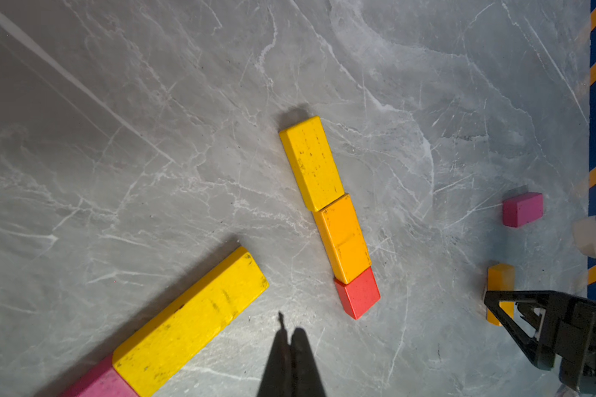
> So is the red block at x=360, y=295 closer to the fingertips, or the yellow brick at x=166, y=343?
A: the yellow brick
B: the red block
A
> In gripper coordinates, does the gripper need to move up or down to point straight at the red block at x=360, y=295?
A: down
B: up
A
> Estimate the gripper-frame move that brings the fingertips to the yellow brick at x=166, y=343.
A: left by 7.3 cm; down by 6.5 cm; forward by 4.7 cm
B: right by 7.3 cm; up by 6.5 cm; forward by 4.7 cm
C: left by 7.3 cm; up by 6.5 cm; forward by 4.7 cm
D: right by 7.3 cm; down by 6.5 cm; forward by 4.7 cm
A
